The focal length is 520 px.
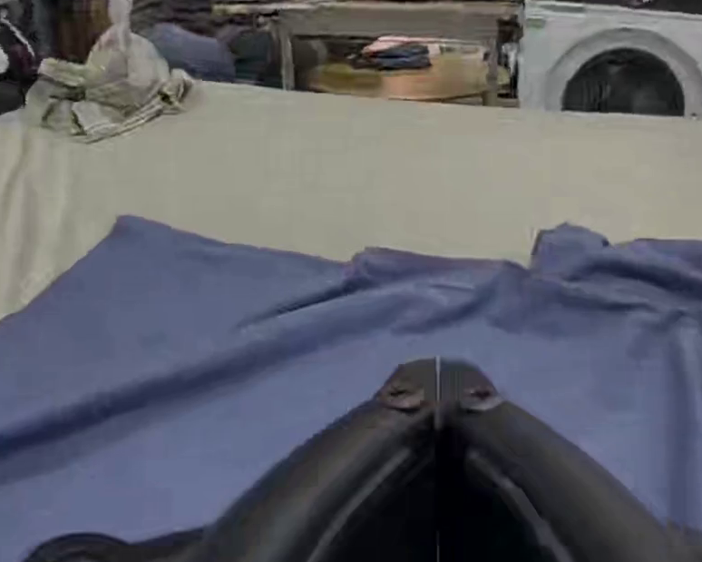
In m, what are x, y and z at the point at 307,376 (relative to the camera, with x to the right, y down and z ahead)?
(-0.032, 0.070, 0.380)

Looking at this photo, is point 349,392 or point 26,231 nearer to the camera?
point 349,392

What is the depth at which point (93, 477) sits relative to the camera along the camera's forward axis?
31.2 cm

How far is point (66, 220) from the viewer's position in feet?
1.95

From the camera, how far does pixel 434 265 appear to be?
46.3 cm

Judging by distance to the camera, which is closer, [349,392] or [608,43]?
[349,392]

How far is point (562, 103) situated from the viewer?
49.54 inches

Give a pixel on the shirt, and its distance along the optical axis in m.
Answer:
(222,347), 0.403 m

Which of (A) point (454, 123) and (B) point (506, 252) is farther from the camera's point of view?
(A) point (454, 123)

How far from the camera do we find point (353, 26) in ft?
4.65

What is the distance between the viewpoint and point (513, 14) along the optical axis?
1197 millimetres

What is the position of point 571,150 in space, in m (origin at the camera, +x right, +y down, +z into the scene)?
(0.339, -0.191, 0.722)

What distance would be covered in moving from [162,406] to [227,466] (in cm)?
7.5

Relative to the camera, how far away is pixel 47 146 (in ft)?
2.65

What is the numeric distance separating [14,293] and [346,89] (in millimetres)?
1423

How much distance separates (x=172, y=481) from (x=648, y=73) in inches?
54.30

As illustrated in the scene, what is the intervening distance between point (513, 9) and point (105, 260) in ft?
3.94

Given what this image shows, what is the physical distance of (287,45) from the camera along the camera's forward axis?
1758 mm
